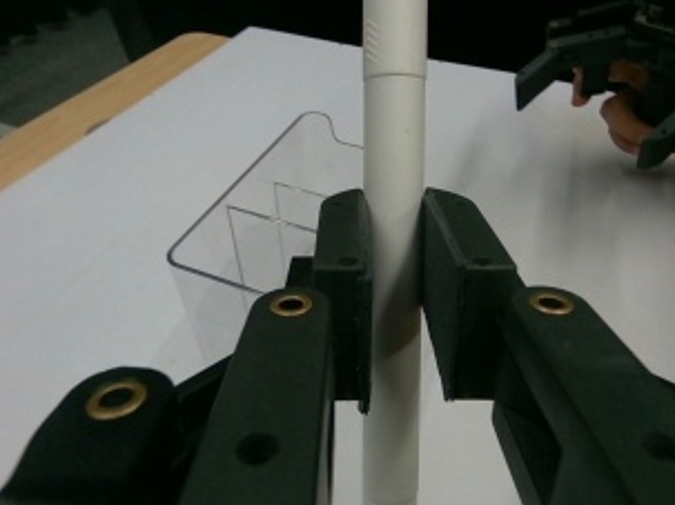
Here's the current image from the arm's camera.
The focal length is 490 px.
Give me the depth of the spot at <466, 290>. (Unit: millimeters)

It's roughly 73 millimeters from the lens.

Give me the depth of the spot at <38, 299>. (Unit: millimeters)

It's roughly 313 millimeters from the lens.

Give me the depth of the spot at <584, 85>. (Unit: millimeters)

It's roughly 330 millimeters from the lens.

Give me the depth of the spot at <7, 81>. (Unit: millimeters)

It's roughly 1988 millimeters from the lens.

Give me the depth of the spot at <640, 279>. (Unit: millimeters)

It's roughly 317 millimeters from the lens.

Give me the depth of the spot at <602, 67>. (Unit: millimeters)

It's roughly 319 millimeters from the lens.

